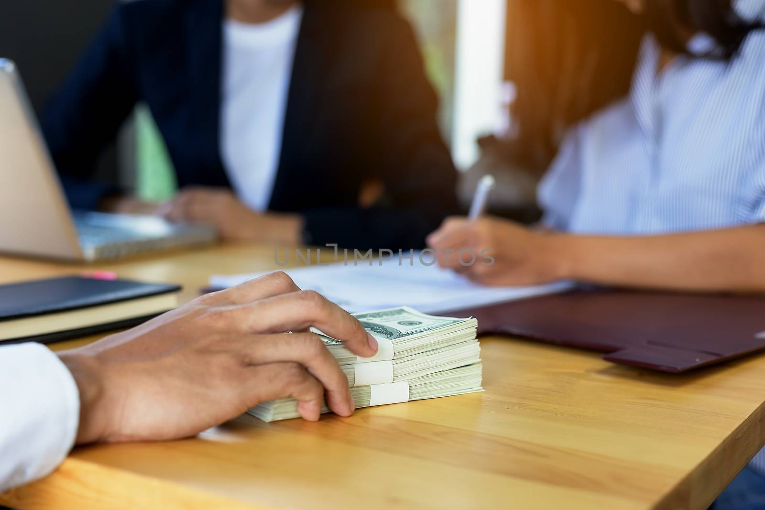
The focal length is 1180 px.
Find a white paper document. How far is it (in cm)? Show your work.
Location: (396, 287)
Endpoints: (213, 278), (571, 287)
Size in pixels = √((571 − 213)² + (287 − 278)²) = 358 px
True size ≈ 28.0 cm
Depth = focal length × true size ÷ size in pixels = 1180 × 28.0 ÷ 358 = 92.3 cm
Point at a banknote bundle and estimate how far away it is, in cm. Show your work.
Location: (401, 362)
Endpoints: (250, 410), (477, 341)
Size in pixels = √((477 − 250)² + (410 − 341)²) = 237 px
True size ≈ 14.5 cm
Depth = focal length × true size ÷ size in pixels = 1180 × 14.5 ÷ 237 = 72.2 cm
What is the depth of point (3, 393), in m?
0.631
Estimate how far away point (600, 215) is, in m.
1.199
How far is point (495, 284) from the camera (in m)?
0.966
